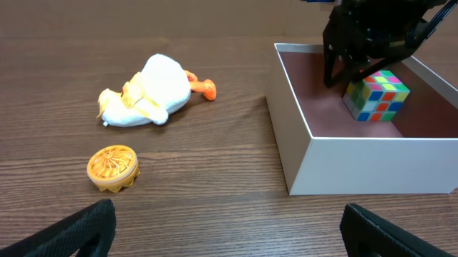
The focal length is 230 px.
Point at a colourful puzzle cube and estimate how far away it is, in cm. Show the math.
Location: (376, 96)
Opposite edges: (354, 117), (395, 76)
Size in pixels = √((395 − 354)² + (117 − 76)²) = 58 px
True size ≈ 8.3 cm
Depth = focal length × true size / size in pixels = 230 × 8.3 / 58 = 32.9 cm
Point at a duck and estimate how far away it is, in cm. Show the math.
Location: (153, 96)
Opposite edges: (98, 118), (192, 73)
Size in pixels = √((192 − 98)² + (118 − 73)²) = 104 px
True size ≈ 14.9 cm
Depth = focal length × true size / size in pixels = 230 × 14.9 / 104 = 33.0 cm
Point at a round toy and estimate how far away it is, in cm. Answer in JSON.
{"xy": [113, 170], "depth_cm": 24.5}
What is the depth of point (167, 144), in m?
0.31
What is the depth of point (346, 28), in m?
0.26
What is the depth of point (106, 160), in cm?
25.2
